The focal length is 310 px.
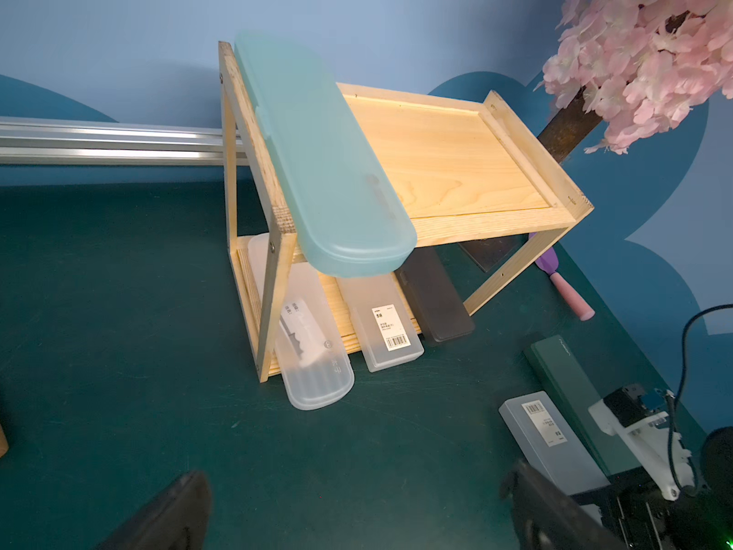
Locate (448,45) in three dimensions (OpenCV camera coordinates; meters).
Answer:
(0.118, -0.311, 0.468)

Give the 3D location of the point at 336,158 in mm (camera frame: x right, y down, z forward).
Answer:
(-19, -67, 194)

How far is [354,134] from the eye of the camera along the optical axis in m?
0.21

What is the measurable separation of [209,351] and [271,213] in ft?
0.75

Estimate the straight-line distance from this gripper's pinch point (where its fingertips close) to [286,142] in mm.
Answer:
165

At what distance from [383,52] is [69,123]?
1.233 ft

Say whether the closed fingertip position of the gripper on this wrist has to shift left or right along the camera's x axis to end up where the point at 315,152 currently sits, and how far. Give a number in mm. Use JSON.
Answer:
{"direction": "left", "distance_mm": 29}

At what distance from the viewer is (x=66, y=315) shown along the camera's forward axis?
0.989 ft

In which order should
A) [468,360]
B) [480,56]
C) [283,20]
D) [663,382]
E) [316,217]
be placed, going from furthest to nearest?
1. [663,382]
2. [480,56]
3. [468,360]
4. [283,20]
5. [316,217]

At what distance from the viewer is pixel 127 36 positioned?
0.32 metres

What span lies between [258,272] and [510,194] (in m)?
0.28

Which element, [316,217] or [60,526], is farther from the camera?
[60,526]

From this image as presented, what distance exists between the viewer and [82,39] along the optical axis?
1.009 ft

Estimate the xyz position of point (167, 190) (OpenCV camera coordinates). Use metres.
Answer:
(-0.268, -0.105, 0.416)

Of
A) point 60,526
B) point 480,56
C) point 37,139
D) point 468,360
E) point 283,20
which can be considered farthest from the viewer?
point 480,56

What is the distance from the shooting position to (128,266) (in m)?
0.35

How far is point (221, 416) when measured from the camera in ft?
0.99

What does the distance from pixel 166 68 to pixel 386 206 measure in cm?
33.9

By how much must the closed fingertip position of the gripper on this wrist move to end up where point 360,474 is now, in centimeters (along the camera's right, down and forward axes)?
(-0.4, 14.3, 22.4)

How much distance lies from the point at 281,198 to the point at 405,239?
0.07 metres

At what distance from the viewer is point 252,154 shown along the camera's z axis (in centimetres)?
18.7

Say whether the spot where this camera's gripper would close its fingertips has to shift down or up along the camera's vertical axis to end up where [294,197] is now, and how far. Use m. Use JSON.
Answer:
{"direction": "up", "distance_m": 0.094}

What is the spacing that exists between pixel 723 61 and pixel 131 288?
63.5 cm

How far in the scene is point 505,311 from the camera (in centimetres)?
51.6

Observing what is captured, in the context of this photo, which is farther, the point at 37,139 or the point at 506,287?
the point at 506,287

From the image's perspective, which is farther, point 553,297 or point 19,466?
point 553,297

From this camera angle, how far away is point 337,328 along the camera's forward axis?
34.7 cm
